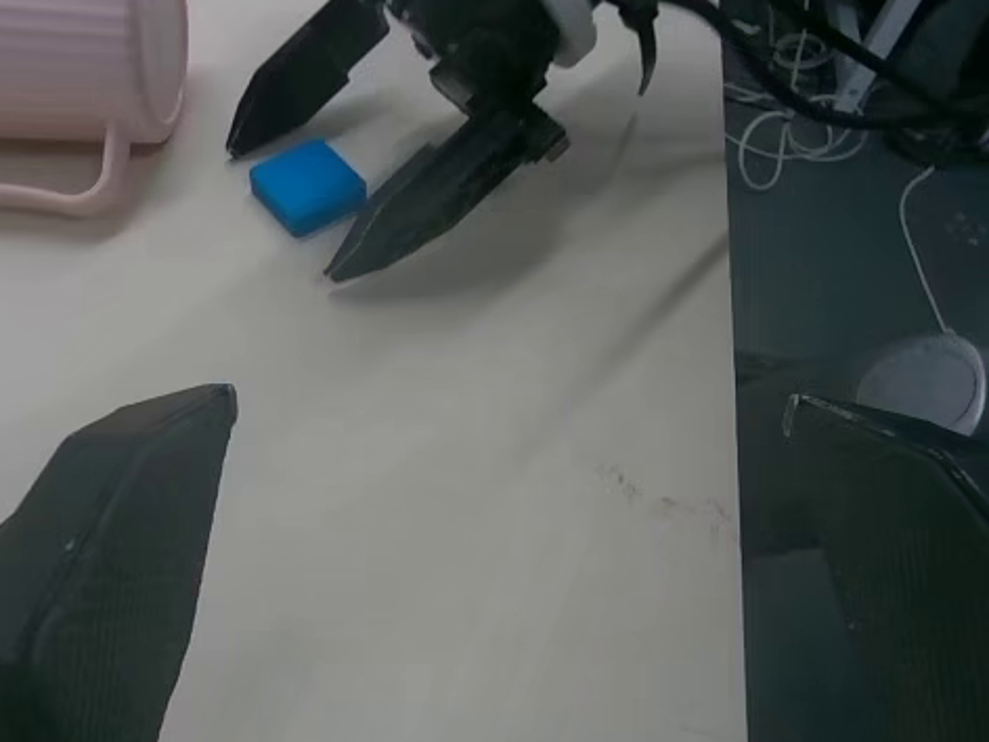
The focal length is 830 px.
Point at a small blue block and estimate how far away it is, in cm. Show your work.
Pixel: (306, 185)
Edge pixels: (268, 208), (349, 167)
Size in pixels = sqrt((349 - 268)^2 + (208 - 167)^2) = 91 px
Real size ≈ 3.3 cm
Distance = focal length * real size / size in pixels = 830 * 3.3 / 91 = 30.1 cm
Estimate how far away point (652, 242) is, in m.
0.316
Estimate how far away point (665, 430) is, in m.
0.264
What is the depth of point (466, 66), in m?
0.266
